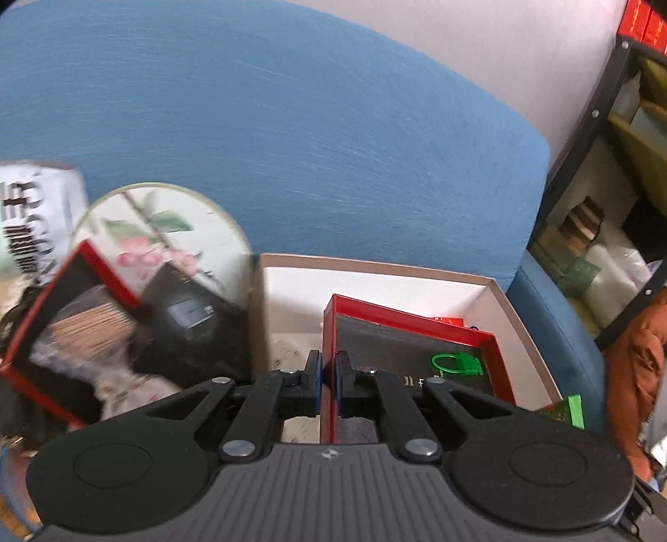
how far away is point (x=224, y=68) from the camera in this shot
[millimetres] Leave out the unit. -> 205
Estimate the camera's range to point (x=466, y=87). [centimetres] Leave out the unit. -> 28.0
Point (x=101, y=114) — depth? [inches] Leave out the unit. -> 7.2
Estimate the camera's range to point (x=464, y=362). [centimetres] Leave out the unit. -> 19.9
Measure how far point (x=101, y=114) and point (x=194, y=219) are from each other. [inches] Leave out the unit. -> 5.3
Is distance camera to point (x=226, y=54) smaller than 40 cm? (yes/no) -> yes
